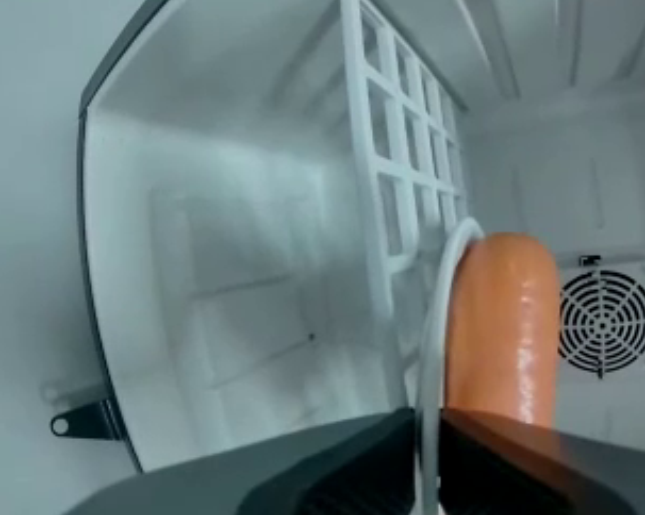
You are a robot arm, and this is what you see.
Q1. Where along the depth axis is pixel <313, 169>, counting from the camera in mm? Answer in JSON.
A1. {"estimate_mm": 322}

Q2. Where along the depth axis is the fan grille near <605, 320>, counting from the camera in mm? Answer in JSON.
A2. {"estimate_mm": 169}

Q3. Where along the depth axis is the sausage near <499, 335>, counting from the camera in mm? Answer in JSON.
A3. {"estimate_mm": 105}

